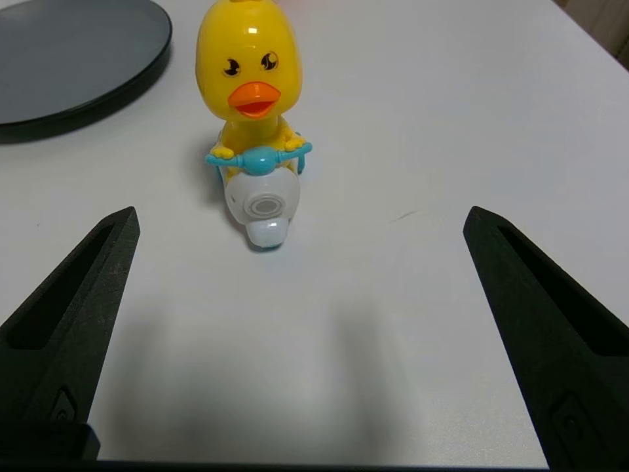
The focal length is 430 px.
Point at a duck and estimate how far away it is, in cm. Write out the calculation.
Position in the image: (249, 79)
Opposite edges: (197, 83), (300, 69)
Span in the image = sqrt((300 - 197)^2 + (83 - 69)^2) = 104 px
Physical span: about 4.7 cm
Distance = focal length * physical span / span in the image = 430 * 4.7 / 104 = 19.4 cm
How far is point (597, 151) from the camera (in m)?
0.279
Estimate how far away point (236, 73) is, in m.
0.180
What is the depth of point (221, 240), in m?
0.245
